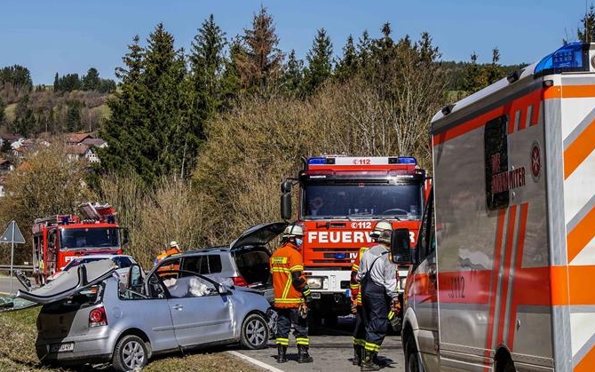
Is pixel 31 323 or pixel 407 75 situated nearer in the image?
pixel 31 323

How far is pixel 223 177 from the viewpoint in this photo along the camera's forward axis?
157 feet

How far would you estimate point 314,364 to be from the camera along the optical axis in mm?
14292

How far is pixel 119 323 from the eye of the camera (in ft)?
47.6

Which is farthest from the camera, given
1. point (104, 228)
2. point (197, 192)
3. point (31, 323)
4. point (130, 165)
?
point (130, 165)

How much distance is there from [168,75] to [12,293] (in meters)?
27.7

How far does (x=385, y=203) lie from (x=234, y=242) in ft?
9.96

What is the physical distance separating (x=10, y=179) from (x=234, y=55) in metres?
17.7

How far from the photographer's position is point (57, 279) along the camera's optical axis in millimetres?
15038

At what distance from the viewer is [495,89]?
784 cm

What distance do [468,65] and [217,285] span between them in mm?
44739

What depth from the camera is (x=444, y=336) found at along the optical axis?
924 cm

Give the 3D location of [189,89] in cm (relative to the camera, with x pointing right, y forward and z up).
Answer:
(-735, 6650, 659)

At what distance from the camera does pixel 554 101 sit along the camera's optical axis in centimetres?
678

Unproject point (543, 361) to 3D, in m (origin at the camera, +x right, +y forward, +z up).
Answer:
(1.73, 6.84, -1.24)

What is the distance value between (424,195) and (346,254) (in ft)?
6.09

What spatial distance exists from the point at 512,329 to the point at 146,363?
855cm

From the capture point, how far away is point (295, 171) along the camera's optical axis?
142 feet

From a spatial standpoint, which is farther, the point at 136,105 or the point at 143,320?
the point at 136,105

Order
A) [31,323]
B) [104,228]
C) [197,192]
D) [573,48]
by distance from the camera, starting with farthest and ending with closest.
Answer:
1. [197,192]
2. [104,228]
3. [31,323]
4. [573,48]

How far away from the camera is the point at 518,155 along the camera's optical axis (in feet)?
23.9

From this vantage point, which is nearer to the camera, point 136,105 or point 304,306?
point 304,306

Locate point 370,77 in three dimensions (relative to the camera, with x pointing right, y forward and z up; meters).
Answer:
(3.24, 43.13, 4.79)
